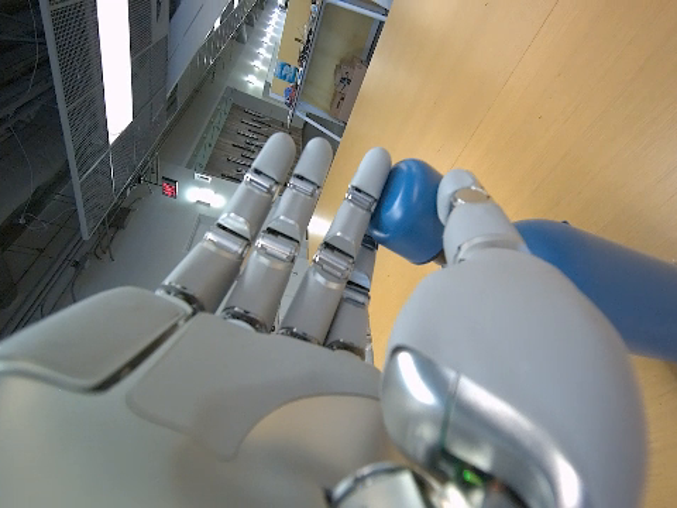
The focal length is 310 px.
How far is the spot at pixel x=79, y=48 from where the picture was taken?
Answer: 93.2in.
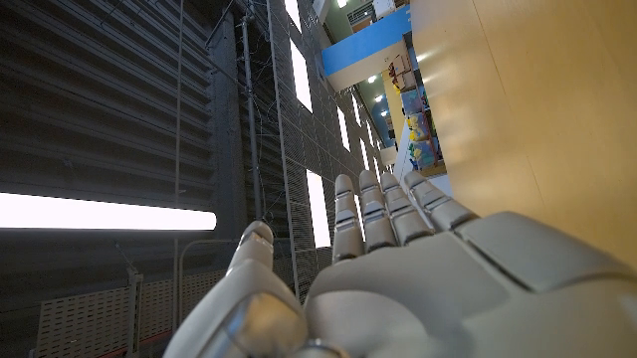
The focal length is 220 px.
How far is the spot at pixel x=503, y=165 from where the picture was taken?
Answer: 18.3in.
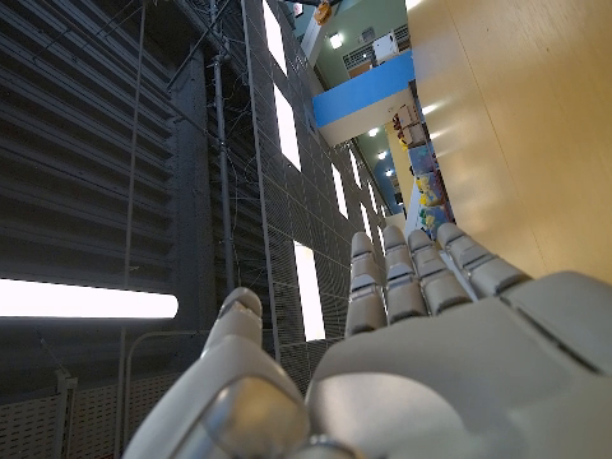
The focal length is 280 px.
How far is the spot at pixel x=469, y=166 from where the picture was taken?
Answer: 29.2in.
